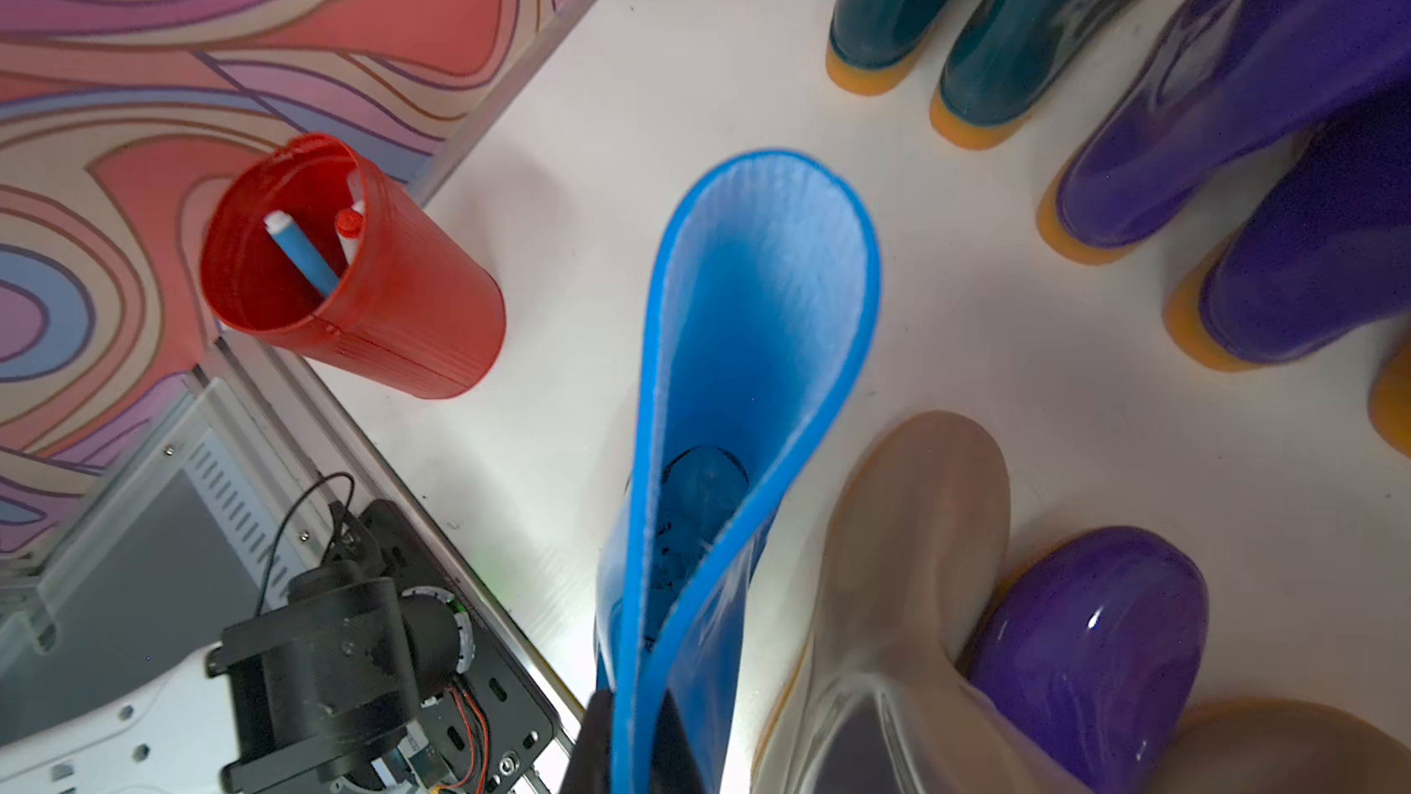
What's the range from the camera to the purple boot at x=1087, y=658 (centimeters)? 25.9 cm
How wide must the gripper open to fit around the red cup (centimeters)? 9.8 cm
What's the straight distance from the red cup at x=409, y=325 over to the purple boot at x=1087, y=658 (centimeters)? 37.7 cm
